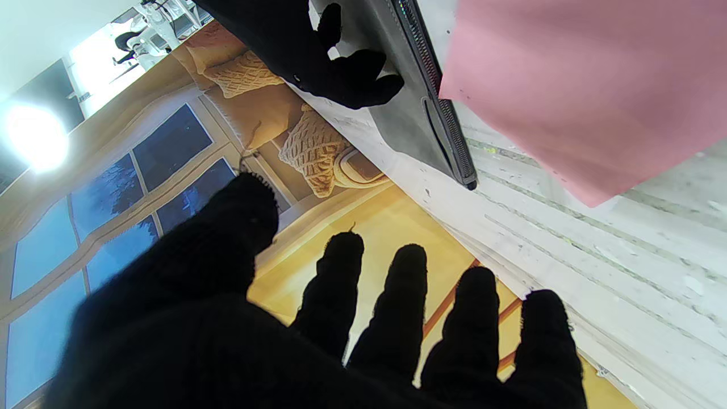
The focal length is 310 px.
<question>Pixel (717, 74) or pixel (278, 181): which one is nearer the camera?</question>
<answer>Closer: pixel (717, 74)</answer>
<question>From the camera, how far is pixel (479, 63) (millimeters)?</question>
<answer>Roughly 197 millimeters.</answer>
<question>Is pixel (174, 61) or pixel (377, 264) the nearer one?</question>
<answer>That would be pixel (377, 264).</answer>
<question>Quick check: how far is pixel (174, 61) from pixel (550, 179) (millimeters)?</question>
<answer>Looks like 1216 millimeters.</answer>
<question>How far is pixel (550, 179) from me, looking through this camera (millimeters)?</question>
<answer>About 229 millimeters from the camera.</answer>
